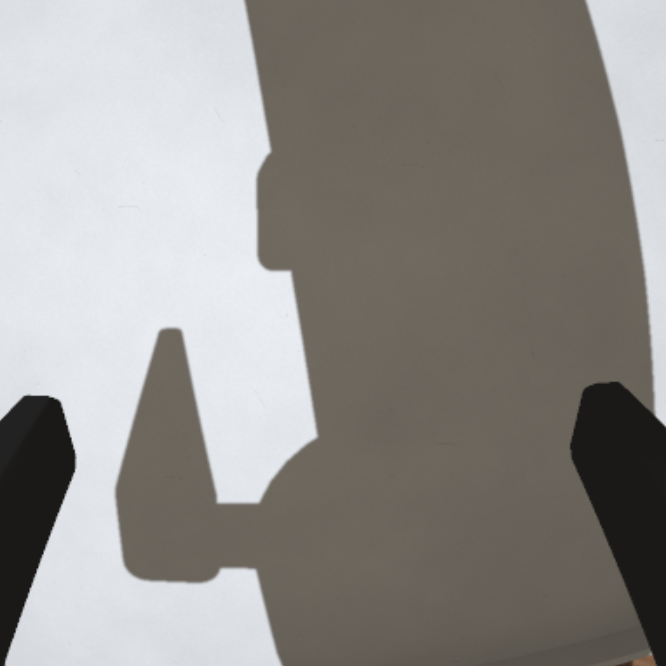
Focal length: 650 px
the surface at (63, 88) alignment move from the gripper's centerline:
left 3in / up 2in
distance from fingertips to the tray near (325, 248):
3in
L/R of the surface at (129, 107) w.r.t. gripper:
left
